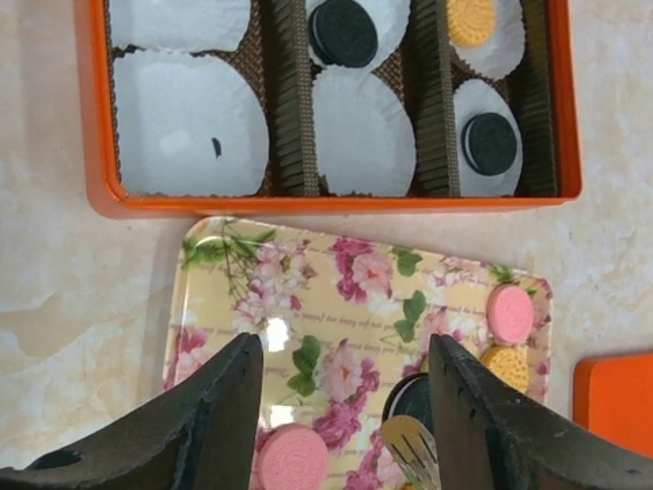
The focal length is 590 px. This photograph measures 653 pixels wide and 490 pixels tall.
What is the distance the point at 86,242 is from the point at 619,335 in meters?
0.46

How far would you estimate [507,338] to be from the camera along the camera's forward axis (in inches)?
17.21

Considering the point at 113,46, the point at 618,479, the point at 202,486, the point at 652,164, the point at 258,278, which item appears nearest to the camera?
the point at 618,479

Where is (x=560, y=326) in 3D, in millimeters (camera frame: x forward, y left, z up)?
(482, -196, -68)

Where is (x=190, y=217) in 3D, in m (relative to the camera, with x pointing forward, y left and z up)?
(0.326, 0.074, 0.015)

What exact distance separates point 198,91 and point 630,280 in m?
0.42

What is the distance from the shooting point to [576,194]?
1.355ft

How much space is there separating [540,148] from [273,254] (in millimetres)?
222

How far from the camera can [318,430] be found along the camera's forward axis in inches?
14.10

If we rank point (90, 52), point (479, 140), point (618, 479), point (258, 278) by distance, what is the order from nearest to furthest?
point (618, 479), point (90, 52), point (258, 278), point (479, 140)

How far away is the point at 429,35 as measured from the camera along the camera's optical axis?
1.258ft

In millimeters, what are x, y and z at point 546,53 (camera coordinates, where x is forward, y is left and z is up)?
(429, -161, 140)

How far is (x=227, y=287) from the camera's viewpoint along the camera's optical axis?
338 millimetres

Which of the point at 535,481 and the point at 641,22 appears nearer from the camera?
the point at 535,481

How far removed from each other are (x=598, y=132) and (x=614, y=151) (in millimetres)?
27

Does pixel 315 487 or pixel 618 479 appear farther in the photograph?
pixel 315 487

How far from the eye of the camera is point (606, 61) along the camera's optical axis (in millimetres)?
534

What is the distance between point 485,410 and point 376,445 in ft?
1.01

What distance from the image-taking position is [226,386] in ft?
0.34

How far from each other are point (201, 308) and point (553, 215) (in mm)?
309

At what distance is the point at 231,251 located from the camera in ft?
1.12

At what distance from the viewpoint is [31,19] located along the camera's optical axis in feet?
0.99

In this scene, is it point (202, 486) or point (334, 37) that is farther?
point (334, 37)
